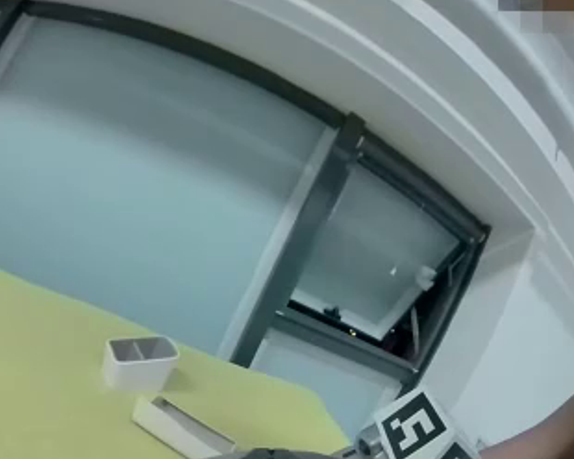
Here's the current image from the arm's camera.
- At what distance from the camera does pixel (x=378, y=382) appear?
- 1.246 m
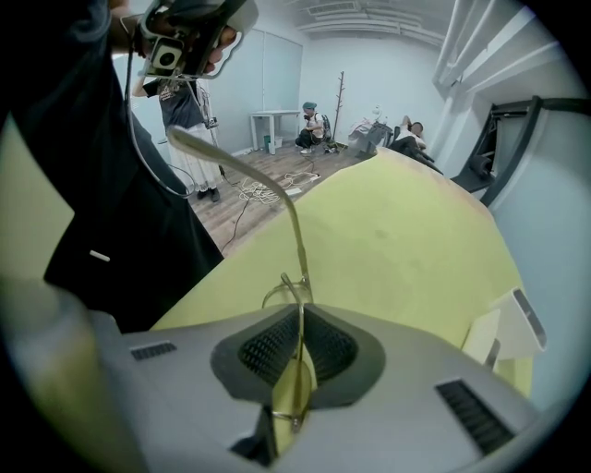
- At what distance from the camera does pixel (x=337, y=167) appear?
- 2.118 m
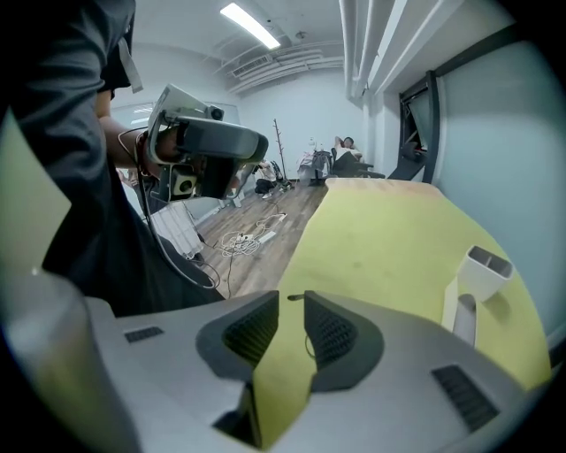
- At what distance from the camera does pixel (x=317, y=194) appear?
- 2.673 m
